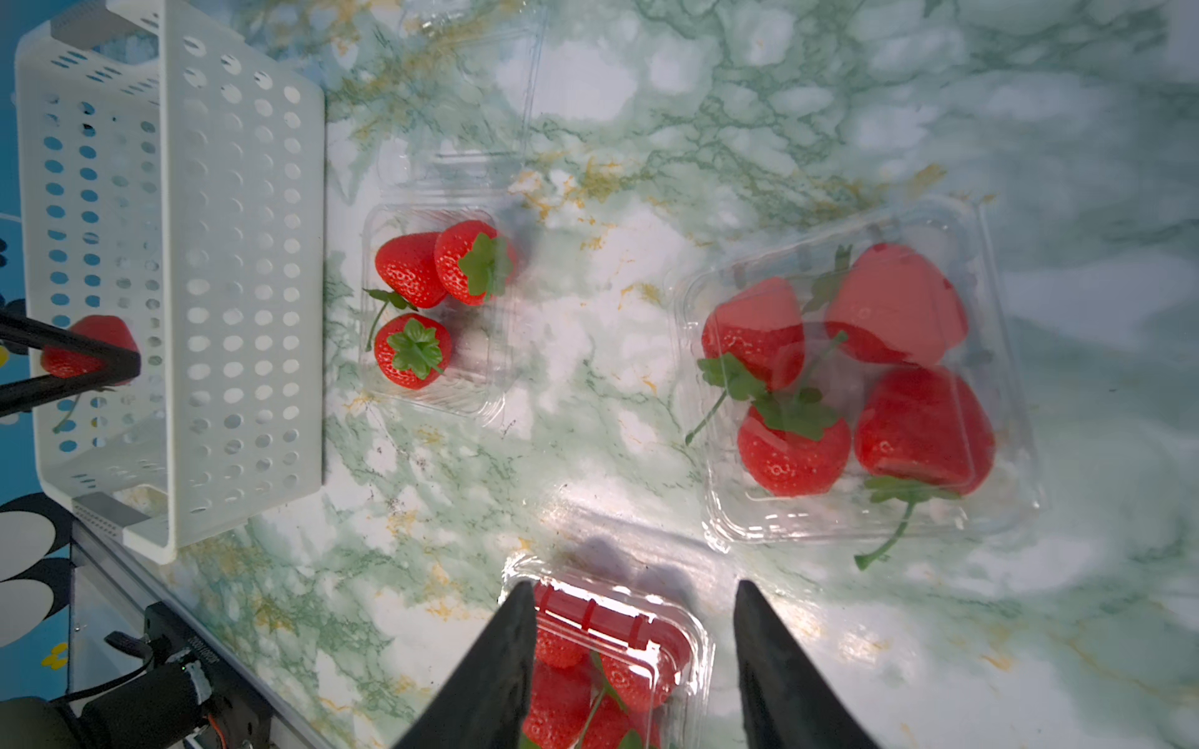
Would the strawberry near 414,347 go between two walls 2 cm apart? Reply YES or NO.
NO

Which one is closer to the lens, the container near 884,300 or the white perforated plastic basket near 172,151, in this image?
The container

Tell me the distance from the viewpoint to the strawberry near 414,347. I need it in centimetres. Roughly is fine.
Approximately 23 cm

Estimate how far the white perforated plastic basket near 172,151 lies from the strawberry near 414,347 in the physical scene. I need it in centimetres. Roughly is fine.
Approximately 14 cm

